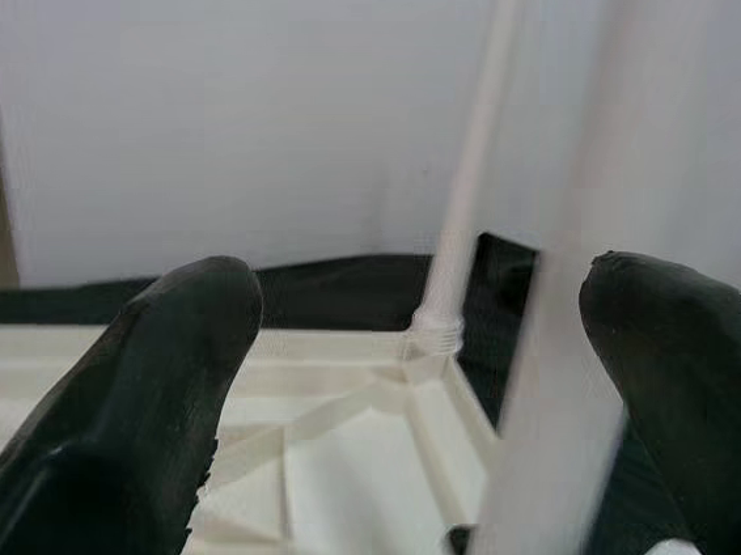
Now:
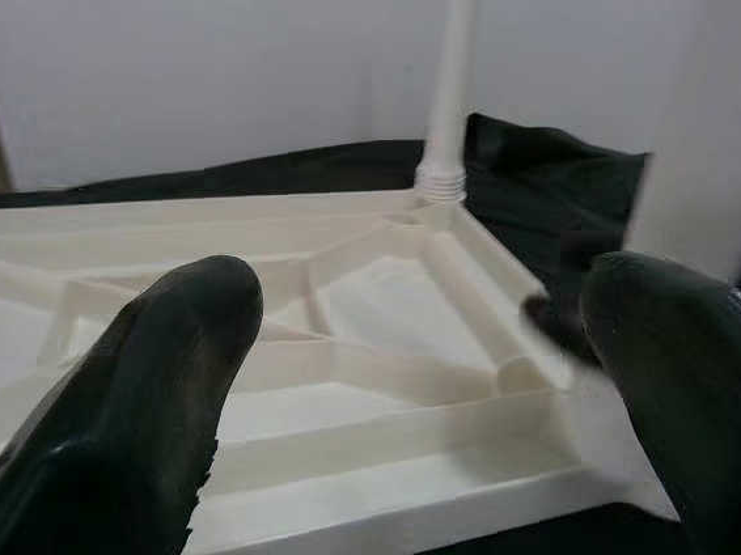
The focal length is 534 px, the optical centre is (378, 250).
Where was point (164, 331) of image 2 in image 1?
on the gripper
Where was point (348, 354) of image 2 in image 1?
out of view
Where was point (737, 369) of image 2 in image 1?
on the gripper
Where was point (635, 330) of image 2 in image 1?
on the gripper
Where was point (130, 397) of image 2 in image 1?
on the gripper
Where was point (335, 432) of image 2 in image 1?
out of view
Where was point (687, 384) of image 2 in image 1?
on the gripper
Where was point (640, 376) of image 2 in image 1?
on the gripper
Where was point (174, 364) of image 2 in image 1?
on the gripper
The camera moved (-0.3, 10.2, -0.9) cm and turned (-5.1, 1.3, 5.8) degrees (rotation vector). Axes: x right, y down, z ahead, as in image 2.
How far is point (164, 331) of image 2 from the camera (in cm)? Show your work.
Same point in image 1: it moves with the camera, so can't triangulate
Depth by eye ≈ 7.0 cm
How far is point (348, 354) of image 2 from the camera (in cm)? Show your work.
Same point in image 1: out of view, so can't triangulate
Depth by eye ≈ 29.3 cm
